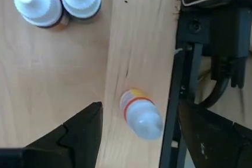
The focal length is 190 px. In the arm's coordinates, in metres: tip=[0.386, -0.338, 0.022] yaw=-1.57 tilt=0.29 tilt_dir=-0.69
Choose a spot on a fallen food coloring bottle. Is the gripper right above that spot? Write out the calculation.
Fallen food coloring bottle: at (140, 115)
Spot straight below the gripper: (139, 105)
Offset right in the picture: about -0.004 m
Offset up in the picture: about 0.000 m
Picture right, in the arm's axes = (cos(yaw), sin(yaw)) = (cos(-1.57), sin(-1.57)) = (0.001, -1.000)
Picture up, in the arm's axes = (-sin(yaw), cos(yaw)) = (1.000, 0.001)
Move = offset right * picture right + offset up * picture up = -0.004 * (0.001, -1.000) + 0.000 * (1.000, 0.001) = (0.000, 0.004) m
New position = tip + move = (0.386, -0.338) + (0.000, 0.004) = (0.386, -0.334) m
Distance to move = sqrt(0.000^2 + 0.004^2) = 0.004 m
Lined up (within 0.02 m)? 0.004 < 0.02, so yes
